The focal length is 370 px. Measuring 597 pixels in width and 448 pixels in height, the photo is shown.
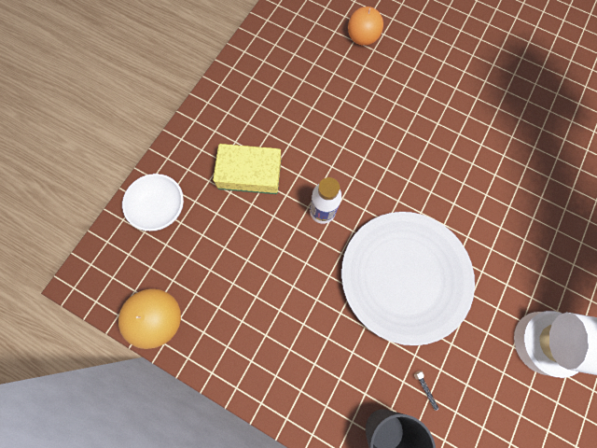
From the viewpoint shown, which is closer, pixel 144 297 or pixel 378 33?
pixel 144 297

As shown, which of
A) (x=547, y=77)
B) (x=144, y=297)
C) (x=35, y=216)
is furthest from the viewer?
(x=35, y=216)

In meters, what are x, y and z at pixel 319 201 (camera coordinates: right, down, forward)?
(0.031, -0.033, 0.543)

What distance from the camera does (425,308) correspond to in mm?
586

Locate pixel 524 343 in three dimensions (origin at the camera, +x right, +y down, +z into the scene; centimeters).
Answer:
(33.4, 17.6, 55.0)

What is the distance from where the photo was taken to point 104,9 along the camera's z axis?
1.628 metres

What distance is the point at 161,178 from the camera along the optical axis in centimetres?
61.9

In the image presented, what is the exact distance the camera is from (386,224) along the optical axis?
0.608m

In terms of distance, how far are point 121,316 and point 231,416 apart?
2.578 ft

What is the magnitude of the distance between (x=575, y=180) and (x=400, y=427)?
516 millimetres

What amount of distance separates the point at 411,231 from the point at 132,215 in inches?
18.00

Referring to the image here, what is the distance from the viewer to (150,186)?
62.6cm

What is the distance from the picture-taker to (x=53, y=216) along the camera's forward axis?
1.372 m

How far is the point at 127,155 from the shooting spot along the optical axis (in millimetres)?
1443

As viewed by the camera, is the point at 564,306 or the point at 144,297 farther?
the point at 564,306

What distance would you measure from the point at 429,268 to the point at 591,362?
230mm

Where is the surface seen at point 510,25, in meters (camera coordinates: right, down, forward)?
(0.424, -0.396, 0.744)

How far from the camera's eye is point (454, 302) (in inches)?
22.80

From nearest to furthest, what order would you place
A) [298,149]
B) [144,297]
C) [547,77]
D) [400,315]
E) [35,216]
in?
[144,297] → [400,315] → [298,149] → [547,77] → [35,216]

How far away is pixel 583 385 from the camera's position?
0.564 metres

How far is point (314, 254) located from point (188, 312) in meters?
0.218

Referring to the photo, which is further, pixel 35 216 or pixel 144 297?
pixel 35 216

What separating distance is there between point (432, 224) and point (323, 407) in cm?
33.0
